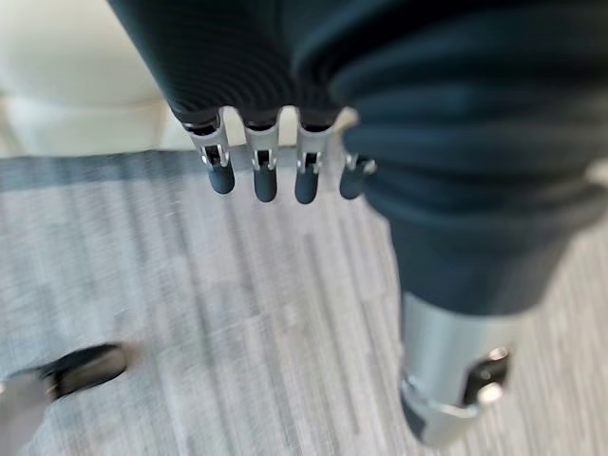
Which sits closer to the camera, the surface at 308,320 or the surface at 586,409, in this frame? the surface at 308,320
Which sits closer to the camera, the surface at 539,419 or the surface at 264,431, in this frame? the surface at 264,431
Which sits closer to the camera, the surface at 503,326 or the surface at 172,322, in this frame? the surface at 503,326
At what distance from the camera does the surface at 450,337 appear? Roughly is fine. 3 in
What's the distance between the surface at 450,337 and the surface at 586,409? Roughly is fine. 76 in
